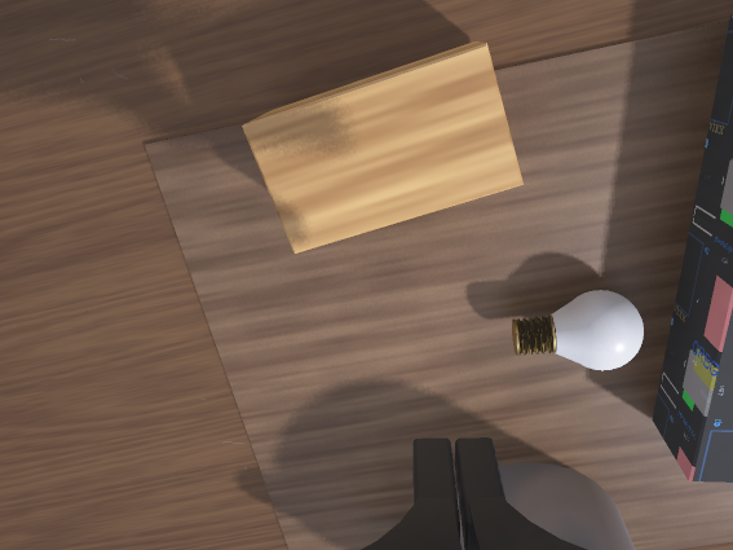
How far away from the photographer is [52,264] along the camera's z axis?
0.783ft

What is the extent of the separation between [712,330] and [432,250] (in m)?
0.10

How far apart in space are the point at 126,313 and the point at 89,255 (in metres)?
0.03

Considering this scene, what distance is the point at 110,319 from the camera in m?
0.25

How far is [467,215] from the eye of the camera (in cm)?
21.5

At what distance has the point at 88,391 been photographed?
260 millimetres

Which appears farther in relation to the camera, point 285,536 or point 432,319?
point 285,536

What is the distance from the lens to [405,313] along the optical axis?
0.761ft

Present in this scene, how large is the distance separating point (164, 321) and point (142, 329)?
10 mm

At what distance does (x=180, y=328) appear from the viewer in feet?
0.80

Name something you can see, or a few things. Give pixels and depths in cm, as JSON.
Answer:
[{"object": "bulb", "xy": [584, 331], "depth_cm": 20.1}, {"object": "block", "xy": [387, 148], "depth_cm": 17.0}]

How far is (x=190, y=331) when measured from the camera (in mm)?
245

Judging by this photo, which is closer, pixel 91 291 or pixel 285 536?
pixel 91 291

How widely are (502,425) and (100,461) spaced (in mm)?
176

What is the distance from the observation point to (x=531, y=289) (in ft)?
0.73

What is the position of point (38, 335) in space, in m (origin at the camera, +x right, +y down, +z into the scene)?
(-0.132, 0.024, 0.251)

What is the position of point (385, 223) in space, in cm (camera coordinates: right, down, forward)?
(0.6, -1.6, 17.9)
